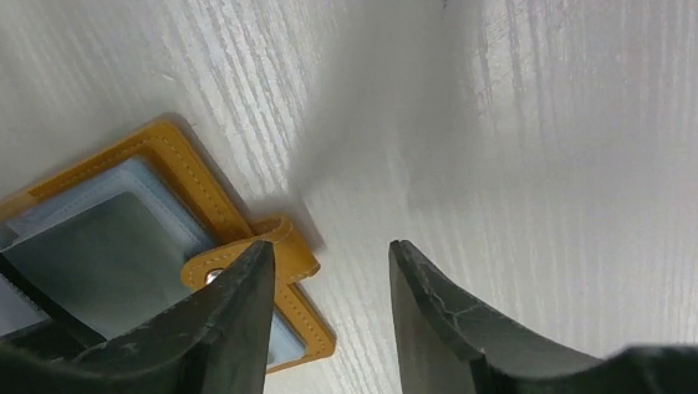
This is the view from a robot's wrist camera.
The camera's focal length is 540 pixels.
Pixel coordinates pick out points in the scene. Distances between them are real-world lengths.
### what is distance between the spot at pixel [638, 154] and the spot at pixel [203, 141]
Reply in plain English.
The segment joining the spot at pixel [638, 154] and the spot at pixel [203, 141] has a length of 12.3 cm.

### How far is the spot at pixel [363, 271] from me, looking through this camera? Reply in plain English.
The distance from the camera to the spot at pixel [363, 271] is 17.9 cm.

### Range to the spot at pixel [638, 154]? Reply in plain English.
The scene depth at the spot at pixel [638, 154] is 14.8 cm.

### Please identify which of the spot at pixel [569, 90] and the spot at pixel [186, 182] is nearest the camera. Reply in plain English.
Of the spot at pixel [186, 182] and the spot at pixel [569, 90], the one nearer the lens is the spot at pixel [569, 90].

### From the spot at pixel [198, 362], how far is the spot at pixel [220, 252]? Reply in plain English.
Between the spot at pixel [198, 362] and the spot at pixel [220, 252], the distance is 9.7 cm.

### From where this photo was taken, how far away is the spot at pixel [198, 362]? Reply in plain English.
The estimated depth of the spot at pixel [198, 362] from the camera is 7.0 cm.

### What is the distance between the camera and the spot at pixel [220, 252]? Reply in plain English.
The camera sees the spot at pixel [220, 252] at a depth of 16.5 cm.

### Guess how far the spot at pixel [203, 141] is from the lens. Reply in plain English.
The depth of the spot at pixel [203, 141] is 15.8 cm.

